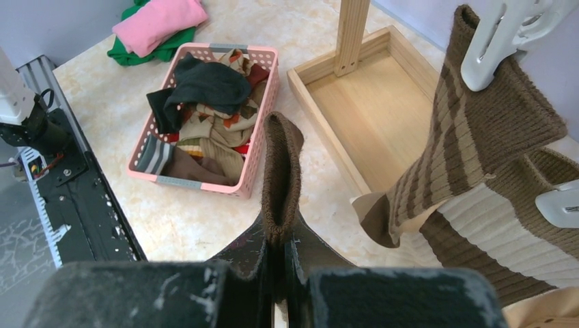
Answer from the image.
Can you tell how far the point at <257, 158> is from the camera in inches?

21.0 inches

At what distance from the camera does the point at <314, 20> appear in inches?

27.4 inches

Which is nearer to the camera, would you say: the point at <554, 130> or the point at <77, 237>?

The point at <554, 130>

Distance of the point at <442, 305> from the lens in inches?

1.2 inches

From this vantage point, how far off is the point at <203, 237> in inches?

20.3 inches

